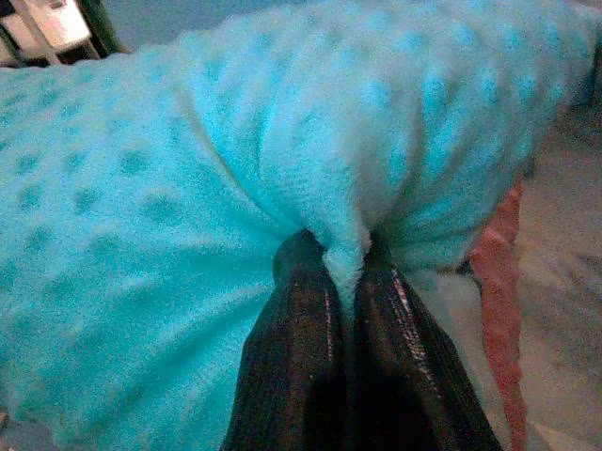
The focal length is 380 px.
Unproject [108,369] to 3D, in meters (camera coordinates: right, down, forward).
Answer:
(-0.050, 0.038, 0.098)

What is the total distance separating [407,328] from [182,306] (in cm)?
6.1

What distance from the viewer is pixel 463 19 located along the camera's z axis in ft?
0.380

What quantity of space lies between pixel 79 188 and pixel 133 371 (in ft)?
0.169

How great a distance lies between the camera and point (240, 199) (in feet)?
0.329

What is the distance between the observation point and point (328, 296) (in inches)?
2.75

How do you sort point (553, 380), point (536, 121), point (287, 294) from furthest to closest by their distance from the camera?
point (553, 380) > point (536, 121) > point (287, 294)

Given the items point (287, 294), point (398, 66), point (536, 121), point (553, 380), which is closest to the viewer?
point (287, 294)

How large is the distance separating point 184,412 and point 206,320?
0.074 ft

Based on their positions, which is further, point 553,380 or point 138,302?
point 553,380

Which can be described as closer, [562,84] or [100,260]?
[100,260]

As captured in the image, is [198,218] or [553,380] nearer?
[198,218]

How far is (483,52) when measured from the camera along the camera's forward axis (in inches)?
4.28

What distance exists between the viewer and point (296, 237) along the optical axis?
0.302 ft

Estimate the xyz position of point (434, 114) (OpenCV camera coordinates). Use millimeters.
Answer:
(34, -28, 98)

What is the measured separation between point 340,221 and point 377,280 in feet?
0.049

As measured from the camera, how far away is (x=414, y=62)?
0.100m

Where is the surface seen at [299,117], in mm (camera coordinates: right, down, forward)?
(0, -24, 90)

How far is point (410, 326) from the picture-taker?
0.066 meters

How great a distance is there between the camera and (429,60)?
4.00 inches

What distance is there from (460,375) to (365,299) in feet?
0.065

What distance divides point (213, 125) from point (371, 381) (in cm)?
7.5

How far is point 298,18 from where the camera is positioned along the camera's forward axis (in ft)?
0.407
